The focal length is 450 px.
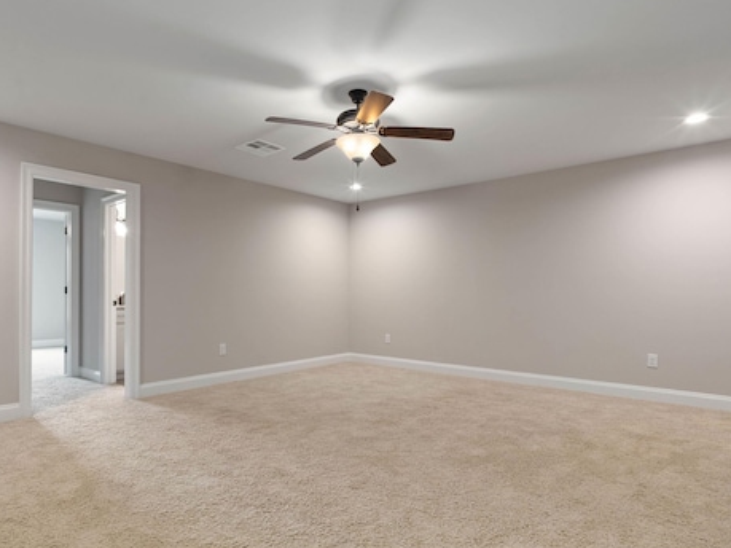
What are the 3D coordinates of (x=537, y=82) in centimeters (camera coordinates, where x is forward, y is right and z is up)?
(303, 110, 123)

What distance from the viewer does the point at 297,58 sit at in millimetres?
2663

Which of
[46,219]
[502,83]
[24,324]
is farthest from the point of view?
[46,219]

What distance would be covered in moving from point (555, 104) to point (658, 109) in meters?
0.82

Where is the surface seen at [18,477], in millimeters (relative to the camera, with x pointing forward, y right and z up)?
(2401, -1964, -1148)

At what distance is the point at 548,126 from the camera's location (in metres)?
3.85

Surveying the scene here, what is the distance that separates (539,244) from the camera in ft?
17.4

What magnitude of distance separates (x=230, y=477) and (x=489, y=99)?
3.00 metres

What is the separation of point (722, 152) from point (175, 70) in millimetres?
4615

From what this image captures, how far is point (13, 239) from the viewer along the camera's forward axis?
3.58 m

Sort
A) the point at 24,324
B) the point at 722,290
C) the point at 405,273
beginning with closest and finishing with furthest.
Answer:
the point at 24,324 < the point at 722,290 < the point at 405,273

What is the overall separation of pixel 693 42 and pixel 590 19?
72 cm

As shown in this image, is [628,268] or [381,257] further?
[381,257]

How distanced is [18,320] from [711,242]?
6.10 meters

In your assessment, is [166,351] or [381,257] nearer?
[166,351]

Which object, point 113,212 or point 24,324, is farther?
point 113,212

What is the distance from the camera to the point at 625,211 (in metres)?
4.76

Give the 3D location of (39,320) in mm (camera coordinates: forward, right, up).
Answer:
(8153, -6188, -893)

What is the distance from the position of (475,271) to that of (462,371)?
127 centimetres

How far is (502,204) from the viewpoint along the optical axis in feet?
18.3

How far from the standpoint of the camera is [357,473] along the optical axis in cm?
257

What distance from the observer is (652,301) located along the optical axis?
4.59 meters

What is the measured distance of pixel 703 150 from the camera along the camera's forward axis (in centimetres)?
437
